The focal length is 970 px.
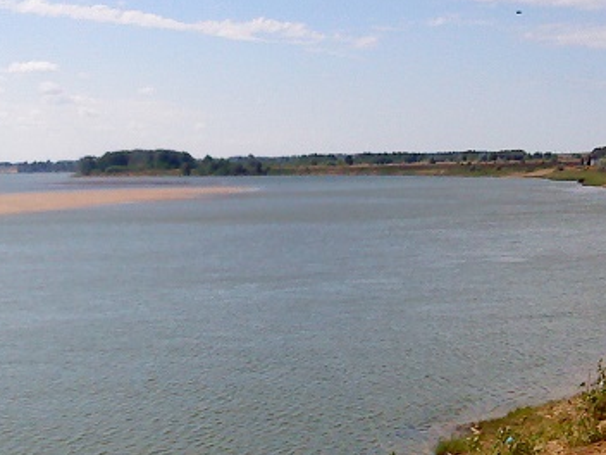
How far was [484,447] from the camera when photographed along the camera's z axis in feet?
65.7

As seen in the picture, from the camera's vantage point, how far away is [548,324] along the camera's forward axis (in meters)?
36.8

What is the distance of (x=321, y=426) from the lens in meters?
23.5

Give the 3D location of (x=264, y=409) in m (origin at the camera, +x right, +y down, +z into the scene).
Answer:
(-1.01, 4.74, 24.97)

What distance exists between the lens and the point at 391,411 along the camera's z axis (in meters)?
25.0

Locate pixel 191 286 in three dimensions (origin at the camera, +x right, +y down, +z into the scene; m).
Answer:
(-5.73, 3.08, 49.54)

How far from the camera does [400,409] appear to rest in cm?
2517

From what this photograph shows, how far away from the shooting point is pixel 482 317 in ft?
126

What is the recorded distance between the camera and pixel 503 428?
21891 millimetres

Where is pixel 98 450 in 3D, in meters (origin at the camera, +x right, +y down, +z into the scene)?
(-4.67, 5.11, 21.58)

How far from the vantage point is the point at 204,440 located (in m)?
22.3

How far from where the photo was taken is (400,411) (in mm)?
25007
